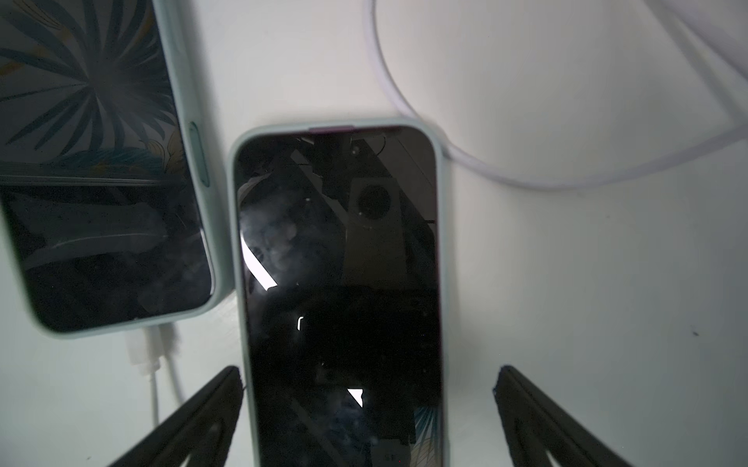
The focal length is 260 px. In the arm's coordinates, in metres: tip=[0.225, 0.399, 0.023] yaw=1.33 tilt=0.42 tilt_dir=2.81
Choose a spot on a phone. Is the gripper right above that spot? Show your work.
Phone: pixel (344, 263)
Where the gripper would land: (369, 376)
Gap right in the picture ≈ -0.010 m
Gap up in the picture ≈ 0.040 m
Picture right, in the arm's axes = (cos(yaw), sin(yaw)) = (cos(1.33), sin(1.33)) = (0.238, 0.971)
Picture up, in the arm's axes = (-sin(yaw), cos(yaw)) = (-0.971, 0.238)
Move = gap right * picture right + gap up * picture up = -0.010 * (0.238, 0.971) + 0.040 * (-0.971, 0.238) = (-0.041, 0.000) m
New position = tip + move = (0.225, 0.399) + (-0.041, 0.000) = (0.184, 0.399) m
Length of the move = sqrt((-0.041)^2 + 0.000^2) = 0.041 m
Lined up (within 0.02 m)? 0.041 >= 0.02, so no
